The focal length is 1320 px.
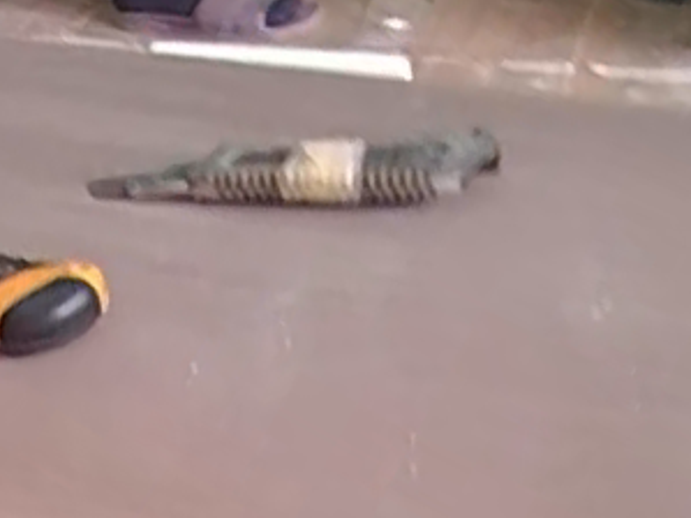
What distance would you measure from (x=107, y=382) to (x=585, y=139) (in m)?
0.245

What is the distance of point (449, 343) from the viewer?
44.6cm

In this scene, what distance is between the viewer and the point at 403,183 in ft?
1.689

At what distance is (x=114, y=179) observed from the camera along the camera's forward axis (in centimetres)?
55.3

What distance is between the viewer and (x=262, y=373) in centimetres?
44.4

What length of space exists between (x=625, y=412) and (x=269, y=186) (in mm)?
184

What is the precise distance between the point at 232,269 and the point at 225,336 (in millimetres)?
41

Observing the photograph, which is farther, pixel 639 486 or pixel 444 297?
pixel 444 297

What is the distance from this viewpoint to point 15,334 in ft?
1.474

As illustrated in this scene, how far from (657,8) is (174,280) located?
45.25 inches

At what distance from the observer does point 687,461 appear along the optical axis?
38.3 cm

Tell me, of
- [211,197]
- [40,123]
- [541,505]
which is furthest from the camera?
[40,123]

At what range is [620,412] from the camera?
0.406 meters

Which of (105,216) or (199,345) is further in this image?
(105,216)

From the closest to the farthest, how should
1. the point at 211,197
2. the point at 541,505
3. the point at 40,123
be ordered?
1. the point at 541,505
2. the point at 211,197
3. the point at 40,123

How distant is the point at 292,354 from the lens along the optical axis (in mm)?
451

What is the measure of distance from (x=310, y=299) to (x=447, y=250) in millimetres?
57

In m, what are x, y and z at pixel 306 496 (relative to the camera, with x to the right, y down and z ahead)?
(-0.011, 0.069, 0.386)

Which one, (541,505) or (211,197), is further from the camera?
(211,197)

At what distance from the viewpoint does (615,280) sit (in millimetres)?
464

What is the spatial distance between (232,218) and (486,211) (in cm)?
10.0

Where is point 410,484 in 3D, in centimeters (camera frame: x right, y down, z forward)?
(1.9, 6.6, 38.8)

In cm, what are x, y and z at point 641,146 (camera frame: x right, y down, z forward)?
(12.7, -4.8, 56.1)
